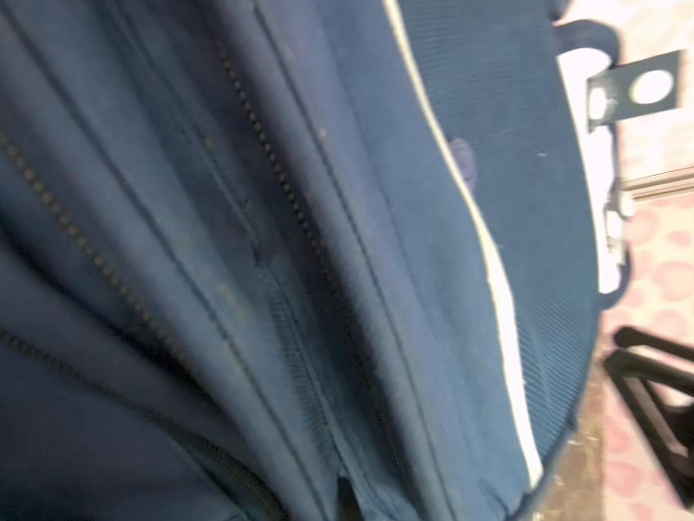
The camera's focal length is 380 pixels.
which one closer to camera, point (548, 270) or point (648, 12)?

point (548, 270)

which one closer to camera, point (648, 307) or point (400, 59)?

point (400, 59)

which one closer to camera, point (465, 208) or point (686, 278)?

point (465, 208)

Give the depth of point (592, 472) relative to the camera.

about 23.3 inches

